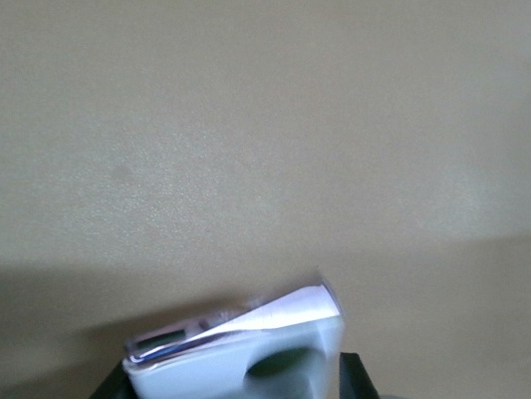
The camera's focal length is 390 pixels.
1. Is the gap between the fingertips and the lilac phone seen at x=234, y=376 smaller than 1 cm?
no
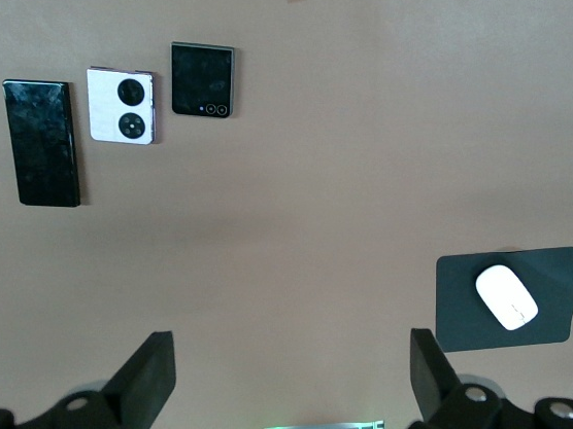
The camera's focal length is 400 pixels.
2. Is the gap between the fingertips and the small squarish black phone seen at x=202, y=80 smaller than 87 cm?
yes
